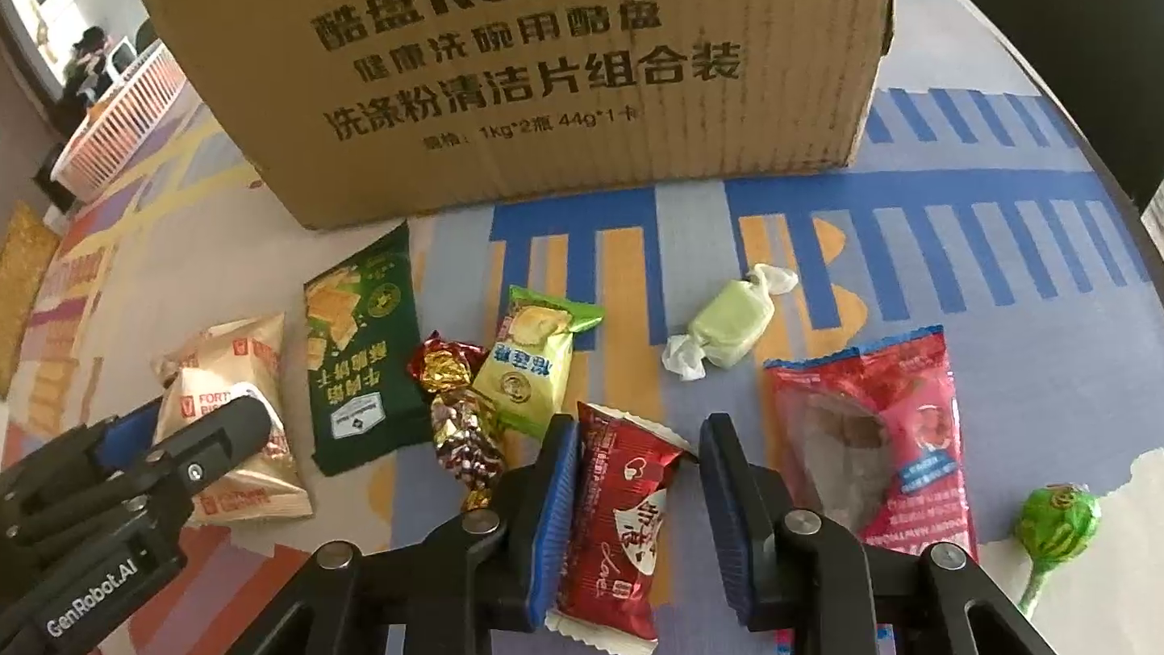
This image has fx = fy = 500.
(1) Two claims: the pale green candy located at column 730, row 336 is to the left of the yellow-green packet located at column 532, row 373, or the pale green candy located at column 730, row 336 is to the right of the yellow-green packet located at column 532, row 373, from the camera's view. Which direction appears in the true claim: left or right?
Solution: Right
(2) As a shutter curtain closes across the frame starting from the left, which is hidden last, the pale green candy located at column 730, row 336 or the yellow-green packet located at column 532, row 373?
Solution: The pale green candy
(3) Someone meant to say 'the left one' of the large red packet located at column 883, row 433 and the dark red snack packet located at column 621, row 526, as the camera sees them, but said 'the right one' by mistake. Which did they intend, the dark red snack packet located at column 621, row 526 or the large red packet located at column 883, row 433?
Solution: The dark red snack packet
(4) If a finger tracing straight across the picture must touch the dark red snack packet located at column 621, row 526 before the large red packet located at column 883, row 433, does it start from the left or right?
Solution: Left
